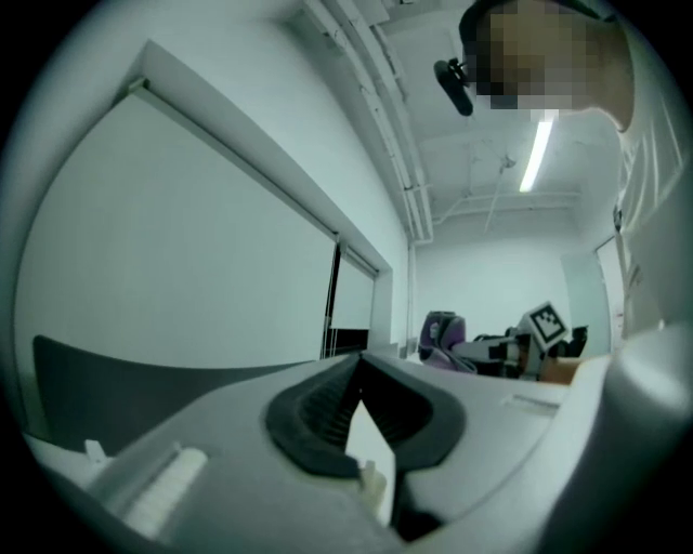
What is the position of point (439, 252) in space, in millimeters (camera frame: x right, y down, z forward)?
(1666, -460, 2975)

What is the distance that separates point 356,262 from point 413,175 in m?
1.542

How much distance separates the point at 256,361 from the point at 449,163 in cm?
322.5

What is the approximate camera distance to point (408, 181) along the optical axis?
68.22 inches

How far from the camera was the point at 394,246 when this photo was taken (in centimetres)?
200.6

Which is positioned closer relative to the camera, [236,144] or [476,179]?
[236,144]

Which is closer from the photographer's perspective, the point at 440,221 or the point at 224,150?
the point at 224,150

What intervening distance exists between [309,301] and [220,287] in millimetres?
461

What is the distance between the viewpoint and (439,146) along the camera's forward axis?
5.970 feet

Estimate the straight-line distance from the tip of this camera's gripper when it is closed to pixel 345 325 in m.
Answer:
1.227

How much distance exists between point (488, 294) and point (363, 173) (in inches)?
108.65

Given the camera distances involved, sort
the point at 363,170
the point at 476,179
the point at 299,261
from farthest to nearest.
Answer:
the point at 476,179 → the point at 363,170 → the point at 299,261

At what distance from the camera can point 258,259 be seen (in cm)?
61.7

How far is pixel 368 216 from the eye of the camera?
1300 millimetres

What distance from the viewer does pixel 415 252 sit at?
2945 mm

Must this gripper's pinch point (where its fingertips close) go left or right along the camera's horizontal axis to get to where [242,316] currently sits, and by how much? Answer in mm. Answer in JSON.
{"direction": "left", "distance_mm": 431}

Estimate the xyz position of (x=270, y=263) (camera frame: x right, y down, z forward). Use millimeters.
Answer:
(-366, -55, 669)

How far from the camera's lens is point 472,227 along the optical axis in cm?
279.5

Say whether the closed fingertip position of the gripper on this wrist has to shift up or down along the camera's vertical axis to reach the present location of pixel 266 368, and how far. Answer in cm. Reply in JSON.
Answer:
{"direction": "down", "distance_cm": 21.9}

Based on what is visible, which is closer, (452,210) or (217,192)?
(217,192)

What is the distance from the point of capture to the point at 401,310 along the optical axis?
2.221m

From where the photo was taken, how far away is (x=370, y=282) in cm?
176.6

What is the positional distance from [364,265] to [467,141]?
92.12 inches

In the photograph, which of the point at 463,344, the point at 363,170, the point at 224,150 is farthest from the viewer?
the point at 363,170

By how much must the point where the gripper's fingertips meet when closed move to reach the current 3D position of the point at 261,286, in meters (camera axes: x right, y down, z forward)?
(-0.392, -0.011, 0.517)

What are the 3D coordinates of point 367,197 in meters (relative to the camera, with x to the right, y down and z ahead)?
(0.119, -0.679, 1.326)

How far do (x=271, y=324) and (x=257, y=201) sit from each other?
1.755ft
